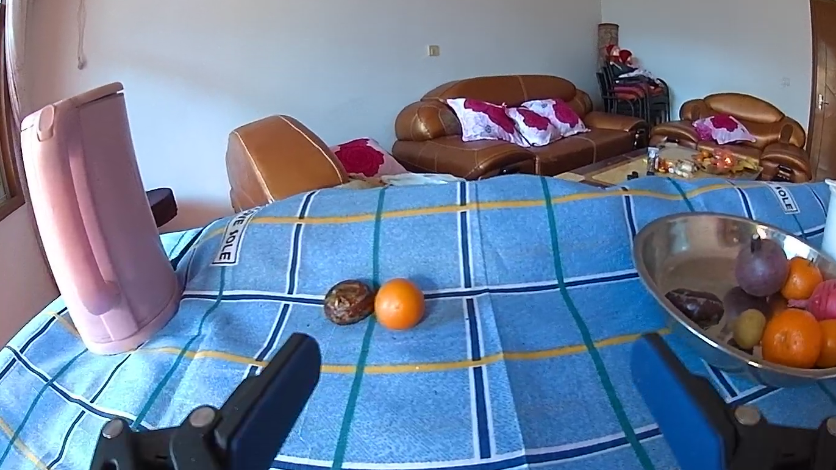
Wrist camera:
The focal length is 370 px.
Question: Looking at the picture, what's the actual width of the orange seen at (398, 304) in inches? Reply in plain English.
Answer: Side to side, the width of the orange seen at (398, 304) is about 1.4 inches.

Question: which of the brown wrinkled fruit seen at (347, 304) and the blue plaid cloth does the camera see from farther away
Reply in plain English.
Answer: In this photo, of the brown wrinkled fruit seen at (347, 304) and the blue plaid cloth, the more distant one is the brown wrinkled fruit.

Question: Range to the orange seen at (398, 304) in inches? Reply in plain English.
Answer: The photo places the orange seen at (398, 304) at a depth of 10.0 inches.

